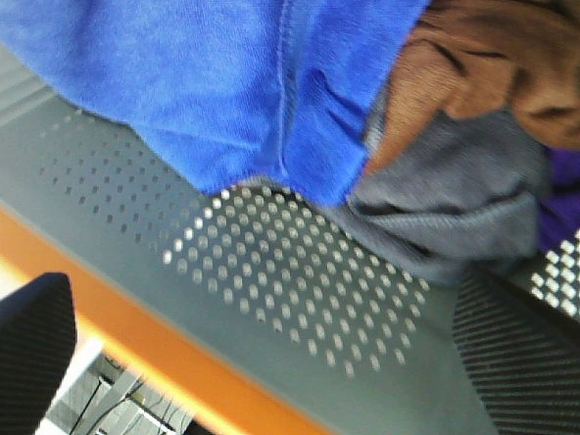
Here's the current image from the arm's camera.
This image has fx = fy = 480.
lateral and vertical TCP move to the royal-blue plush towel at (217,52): 0.02 m left, 0.04 m up.
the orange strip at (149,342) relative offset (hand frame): 0.06 m left, 0.09 m down, 0.09 m forward.
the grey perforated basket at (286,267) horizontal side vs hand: Right.
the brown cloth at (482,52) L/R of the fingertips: Right.
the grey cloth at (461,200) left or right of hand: Right.
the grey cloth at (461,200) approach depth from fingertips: 0.12 m.
